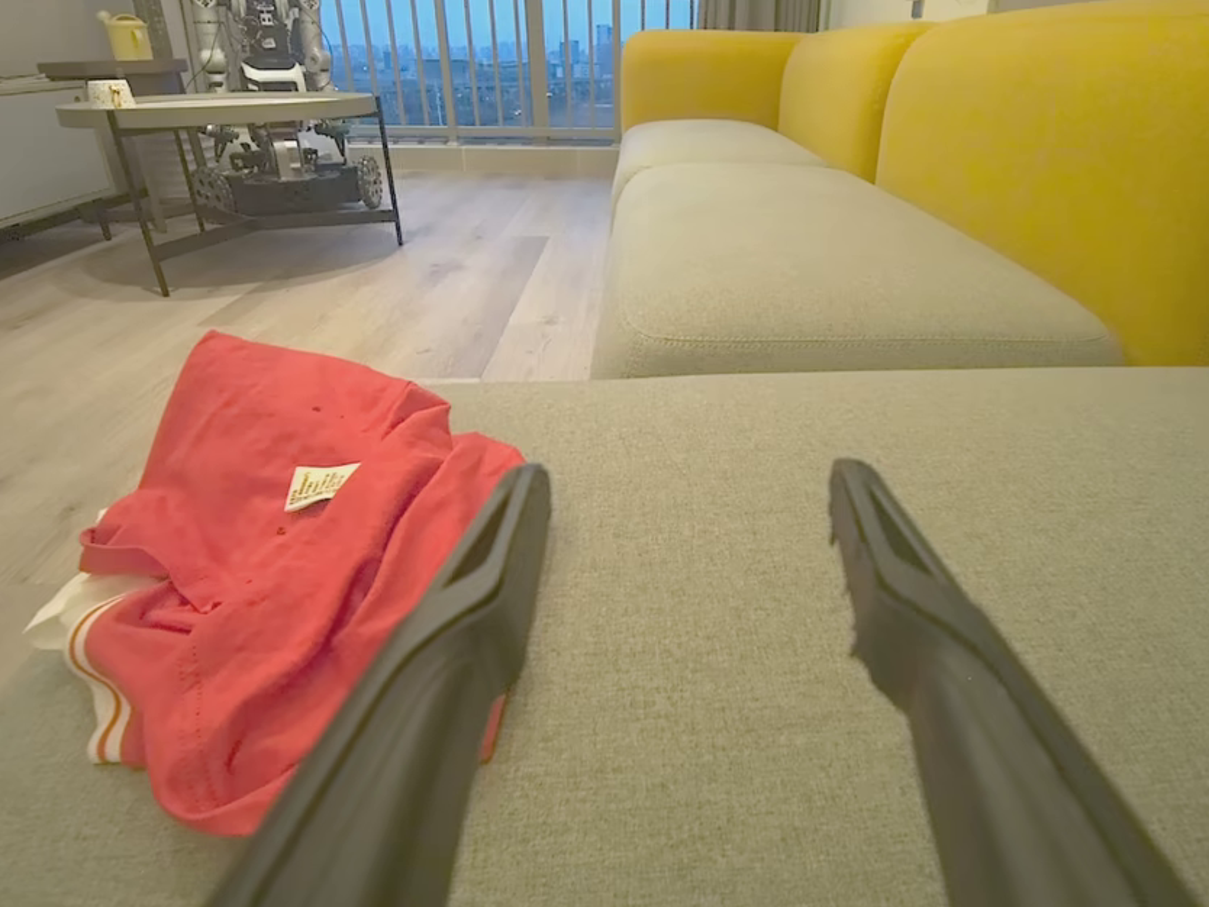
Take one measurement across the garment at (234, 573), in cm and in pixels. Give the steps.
Real span ≈ 18.7 cm
Edge pixels: (107, 749), (380, 374)
Apparent span = √((380 - 107)² + (749 - 374)²) = 464 px
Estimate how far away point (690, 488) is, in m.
0.373
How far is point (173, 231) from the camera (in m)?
2.411
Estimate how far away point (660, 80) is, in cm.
277.7
